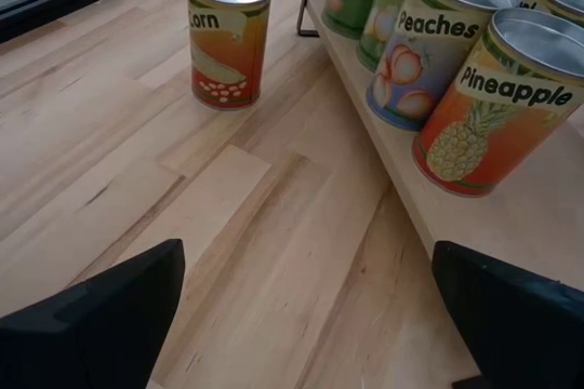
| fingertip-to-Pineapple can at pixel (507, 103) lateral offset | right by 11 cm |
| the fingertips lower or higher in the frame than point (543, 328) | higher |
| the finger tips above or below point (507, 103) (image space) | below |
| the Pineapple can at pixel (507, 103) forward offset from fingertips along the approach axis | 10 cm |
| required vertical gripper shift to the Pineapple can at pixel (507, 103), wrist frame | up by 4 cm |
